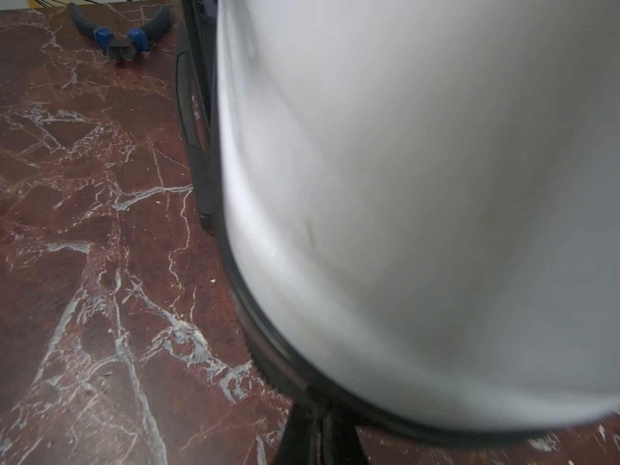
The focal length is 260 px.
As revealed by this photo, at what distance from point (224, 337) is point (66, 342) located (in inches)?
3.91

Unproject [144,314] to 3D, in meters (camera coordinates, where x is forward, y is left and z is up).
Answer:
(0.190, 0.118, -0.054)

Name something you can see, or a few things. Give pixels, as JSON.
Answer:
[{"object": "white shell", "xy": [454, 180]}]

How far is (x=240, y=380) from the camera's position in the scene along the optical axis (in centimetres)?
17.6

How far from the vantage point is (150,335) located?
183 millimetres

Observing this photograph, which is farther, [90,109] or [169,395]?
[90,109]

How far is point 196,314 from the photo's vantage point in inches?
7.64

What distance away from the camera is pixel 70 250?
0.206 meters

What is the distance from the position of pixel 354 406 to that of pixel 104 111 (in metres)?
0.367

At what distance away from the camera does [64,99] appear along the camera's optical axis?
0.959 feet

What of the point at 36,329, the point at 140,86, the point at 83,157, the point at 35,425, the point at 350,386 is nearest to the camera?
the point at 350,386

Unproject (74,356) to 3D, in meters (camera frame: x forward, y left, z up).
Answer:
(0.172, 0.150, -0.074)

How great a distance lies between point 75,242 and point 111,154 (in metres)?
0.094

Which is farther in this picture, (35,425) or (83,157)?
(83,157)

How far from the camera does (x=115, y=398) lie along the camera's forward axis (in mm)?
163

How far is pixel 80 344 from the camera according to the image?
17.5cm

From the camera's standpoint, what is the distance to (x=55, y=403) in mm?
158

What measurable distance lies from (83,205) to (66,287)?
0.236ft
